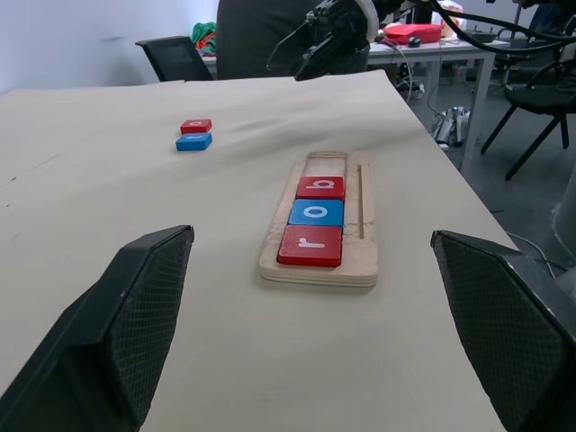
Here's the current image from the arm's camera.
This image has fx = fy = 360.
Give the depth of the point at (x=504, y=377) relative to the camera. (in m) about 0.069 m
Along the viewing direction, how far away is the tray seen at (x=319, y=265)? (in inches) about 6.9 in
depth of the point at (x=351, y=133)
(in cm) about 35.8 cm
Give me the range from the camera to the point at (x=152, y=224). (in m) about 0.229 m
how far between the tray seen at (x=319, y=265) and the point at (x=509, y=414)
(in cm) about 11.2 cm
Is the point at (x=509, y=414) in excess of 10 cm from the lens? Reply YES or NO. NO
